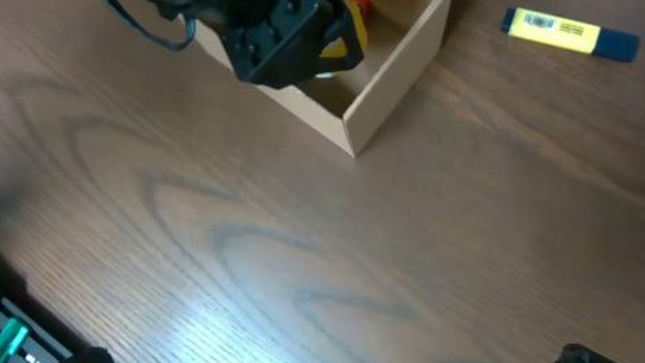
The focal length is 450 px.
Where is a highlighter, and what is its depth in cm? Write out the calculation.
Location: (541, 27)
Edge pixels: (504, 19), (637, 50)
Size in pixels = sqrt((637 - 504)^2 + (50 - 19)^2) = 137 px
Physical size: about 11.6 cm
Depth = focal length * physical size / size in pixels = 450 * 11.6 / 137 = 38.1 cm
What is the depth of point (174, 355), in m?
0.43
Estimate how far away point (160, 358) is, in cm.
42.8
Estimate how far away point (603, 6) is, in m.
0.42
